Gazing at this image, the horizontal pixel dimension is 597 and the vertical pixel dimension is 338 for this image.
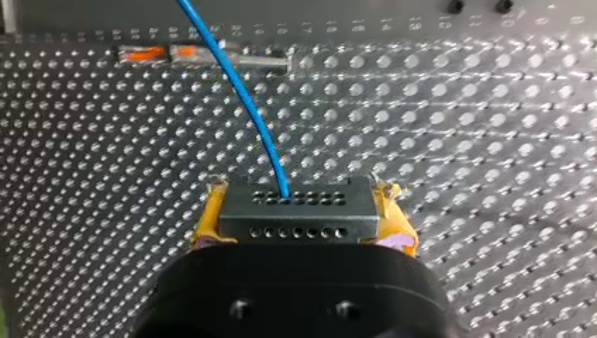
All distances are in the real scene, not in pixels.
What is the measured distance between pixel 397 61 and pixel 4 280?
51.7 centimetres

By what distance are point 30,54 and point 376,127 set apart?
348 millimetres

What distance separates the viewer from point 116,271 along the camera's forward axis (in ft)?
1.48

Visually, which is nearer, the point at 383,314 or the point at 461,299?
the point at 383,314

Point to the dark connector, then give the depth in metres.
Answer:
[296,217], 0.111 metres

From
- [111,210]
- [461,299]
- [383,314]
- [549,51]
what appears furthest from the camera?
[111,210]

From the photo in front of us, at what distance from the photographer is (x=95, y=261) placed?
45.6 centimetres

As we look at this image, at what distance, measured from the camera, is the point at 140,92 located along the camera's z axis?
388 mm

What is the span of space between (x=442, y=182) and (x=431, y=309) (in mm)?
262

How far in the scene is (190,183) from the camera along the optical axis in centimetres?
39.2

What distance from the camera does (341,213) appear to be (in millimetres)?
112

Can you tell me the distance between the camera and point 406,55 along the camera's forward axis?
307 mm

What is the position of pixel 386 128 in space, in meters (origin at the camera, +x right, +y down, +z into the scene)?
(0.066, -0.040, 0.324)

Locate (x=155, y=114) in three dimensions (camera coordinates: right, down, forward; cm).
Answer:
(-13.2, -6.0, 38.8)

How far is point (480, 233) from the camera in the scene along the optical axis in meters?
0.33

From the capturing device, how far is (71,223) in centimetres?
45.4

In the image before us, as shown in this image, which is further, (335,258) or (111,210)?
(111,210)

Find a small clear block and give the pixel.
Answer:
[204,54]

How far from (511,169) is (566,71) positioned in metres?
0.07
